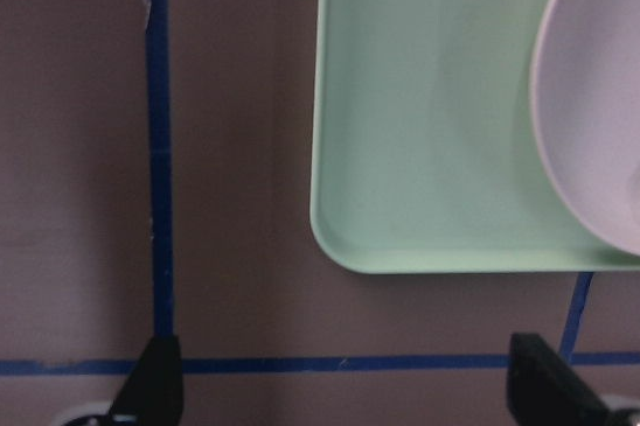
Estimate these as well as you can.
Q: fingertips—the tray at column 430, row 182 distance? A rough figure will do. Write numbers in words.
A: six inches
